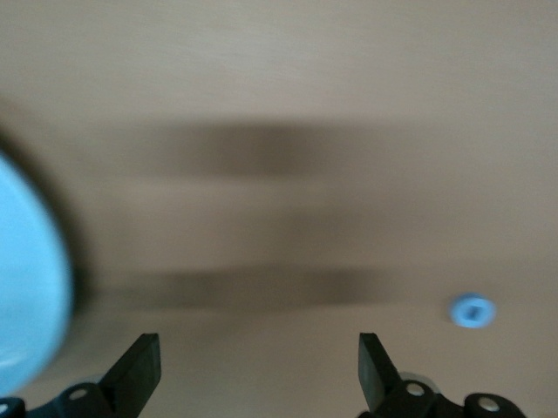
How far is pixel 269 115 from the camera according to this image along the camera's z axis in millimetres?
187

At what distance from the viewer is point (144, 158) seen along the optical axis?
19.0 cm

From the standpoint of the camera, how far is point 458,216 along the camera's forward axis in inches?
8.46

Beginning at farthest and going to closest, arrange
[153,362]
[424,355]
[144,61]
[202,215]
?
[424,355] > [202,215] > [144,61] > [153,362]

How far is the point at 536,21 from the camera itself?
181 mm

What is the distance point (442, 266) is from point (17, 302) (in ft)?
0.88

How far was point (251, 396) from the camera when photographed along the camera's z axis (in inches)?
9.82

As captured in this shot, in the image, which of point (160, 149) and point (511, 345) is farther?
point (511, 345)

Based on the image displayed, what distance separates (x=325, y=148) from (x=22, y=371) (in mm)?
227

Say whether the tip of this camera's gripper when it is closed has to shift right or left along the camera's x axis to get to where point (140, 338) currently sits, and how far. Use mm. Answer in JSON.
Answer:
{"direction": "left", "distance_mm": 49}

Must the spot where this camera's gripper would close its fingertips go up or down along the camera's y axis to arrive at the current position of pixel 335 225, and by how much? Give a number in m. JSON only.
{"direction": "up", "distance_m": 0.055}

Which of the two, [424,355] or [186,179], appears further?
[424,355]

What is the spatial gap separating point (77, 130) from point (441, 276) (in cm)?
24.1

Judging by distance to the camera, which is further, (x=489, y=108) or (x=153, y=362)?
(x=489, y=108)

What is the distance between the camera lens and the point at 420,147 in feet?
0.65

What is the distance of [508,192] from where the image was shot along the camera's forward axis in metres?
0.21

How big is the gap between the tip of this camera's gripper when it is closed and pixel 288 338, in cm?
7.7

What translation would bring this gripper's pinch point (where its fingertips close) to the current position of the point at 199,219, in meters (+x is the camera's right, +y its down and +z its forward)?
(-0.039, -0.058, 0.039)

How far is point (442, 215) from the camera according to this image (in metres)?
0.21

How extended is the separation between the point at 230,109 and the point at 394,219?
0.392ft

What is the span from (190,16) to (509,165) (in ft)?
0.66

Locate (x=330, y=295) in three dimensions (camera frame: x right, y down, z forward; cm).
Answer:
(3.2, 5.6, 22.7)

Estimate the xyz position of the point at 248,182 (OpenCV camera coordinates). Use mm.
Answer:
(-20, -18, 199)

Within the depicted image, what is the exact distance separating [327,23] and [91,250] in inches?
7.35

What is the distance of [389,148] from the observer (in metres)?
0.20

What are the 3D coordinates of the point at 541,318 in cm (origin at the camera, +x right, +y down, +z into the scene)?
(19.1, 7.7, 24.6)

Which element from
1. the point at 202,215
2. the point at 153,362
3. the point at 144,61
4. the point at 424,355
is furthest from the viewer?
the point at 424,355
